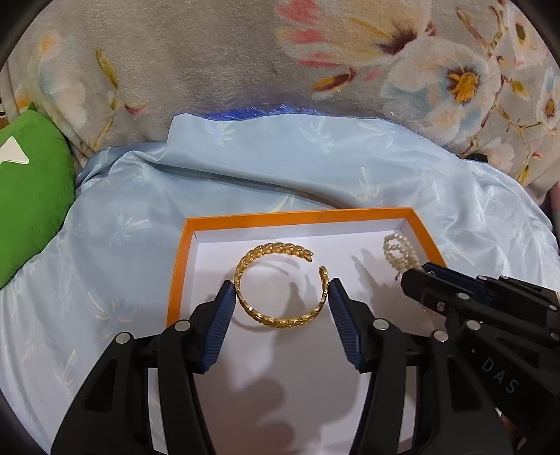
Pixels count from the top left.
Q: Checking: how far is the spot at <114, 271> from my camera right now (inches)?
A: 5.8 inches
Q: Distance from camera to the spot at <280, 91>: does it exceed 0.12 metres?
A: yep
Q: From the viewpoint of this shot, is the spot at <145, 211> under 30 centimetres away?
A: yep
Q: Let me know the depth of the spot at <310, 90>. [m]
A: 0.221 metres
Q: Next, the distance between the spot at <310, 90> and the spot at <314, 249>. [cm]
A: 18.9 centimetres
